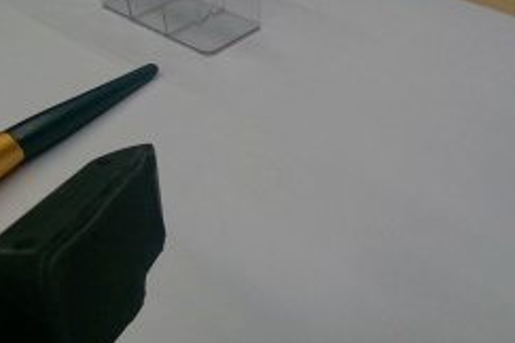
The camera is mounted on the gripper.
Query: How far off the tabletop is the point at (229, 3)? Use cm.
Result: 2.6
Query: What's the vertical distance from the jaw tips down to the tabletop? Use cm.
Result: 9.5
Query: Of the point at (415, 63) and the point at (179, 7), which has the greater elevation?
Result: point at (179, 7)
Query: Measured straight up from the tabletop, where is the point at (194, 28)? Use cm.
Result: 1.5
